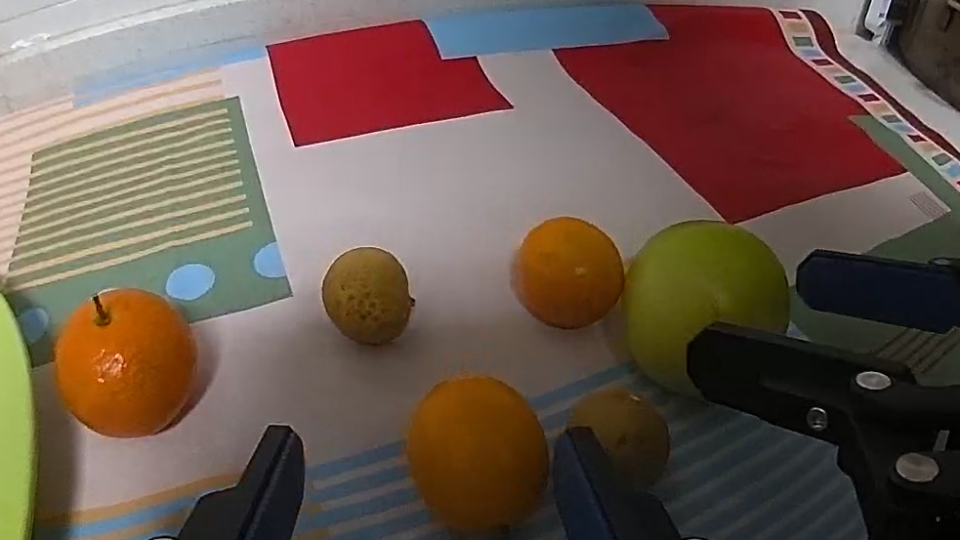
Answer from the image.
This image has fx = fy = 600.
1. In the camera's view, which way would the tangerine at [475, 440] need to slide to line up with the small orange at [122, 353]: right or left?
Left
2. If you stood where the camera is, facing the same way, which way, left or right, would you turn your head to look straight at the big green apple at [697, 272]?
Right
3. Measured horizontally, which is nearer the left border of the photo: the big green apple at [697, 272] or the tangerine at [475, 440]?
The tangerine
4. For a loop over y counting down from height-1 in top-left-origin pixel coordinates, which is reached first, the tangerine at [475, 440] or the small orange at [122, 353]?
The tangerine
